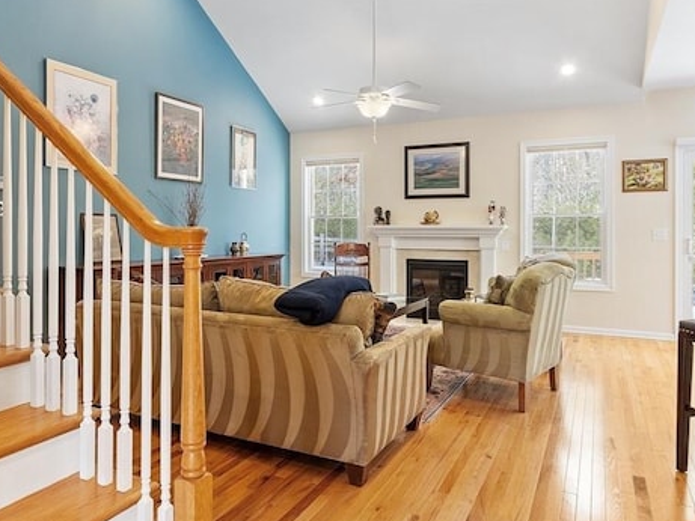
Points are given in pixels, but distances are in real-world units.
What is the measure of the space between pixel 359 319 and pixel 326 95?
4.89 metres

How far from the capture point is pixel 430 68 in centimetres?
592

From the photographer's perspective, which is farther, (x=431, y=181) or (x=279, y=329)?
(x=431, y=181)

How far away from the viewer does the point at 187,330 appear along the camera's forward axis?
5.00 ft

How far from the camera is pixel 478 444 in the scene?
300 cm

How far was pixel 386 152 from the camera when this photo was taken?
23.4 feet

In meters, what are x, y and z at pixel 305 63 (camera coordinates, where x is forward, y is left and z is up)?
(6.18, 0.52, 2.43)

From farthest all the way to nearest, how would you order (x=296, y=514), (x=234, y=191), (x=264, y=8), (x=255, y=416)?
(x=234, y=191) > (x=264, y=8) > (x=255, y=416) > (x=296, y=514)

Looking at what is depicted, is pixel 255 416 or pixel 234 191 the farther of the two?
pixel 234 191

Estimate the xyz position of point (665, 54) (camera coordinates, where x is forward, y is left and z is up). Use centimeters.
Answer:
(463, -287, 187)

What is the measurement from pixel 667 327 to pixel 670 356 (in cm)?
82

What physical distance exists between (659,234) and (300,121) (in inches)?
188

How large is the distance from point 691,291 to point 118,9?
6.53 meters

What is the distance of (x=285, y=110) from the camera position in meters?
7.20

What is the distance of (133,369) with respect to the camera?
3016 mm

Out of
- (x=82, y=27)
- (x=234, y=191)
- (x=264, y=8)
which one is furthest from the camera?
(x=234, y=191)

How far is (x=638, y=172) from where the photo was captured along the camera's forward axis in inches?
227

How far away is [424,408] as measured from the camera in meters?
3.35

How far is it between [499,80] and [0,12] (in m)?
4.92

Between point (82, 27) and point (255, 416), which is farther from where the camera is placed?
point (82, 27)

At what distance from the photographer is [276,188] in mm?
7438

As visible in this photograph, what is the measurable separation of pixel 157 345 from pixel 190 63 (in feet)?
12.3

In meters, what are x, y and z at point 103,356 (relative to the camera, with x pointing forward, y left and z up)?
(1.58, 0.76, -0.30)
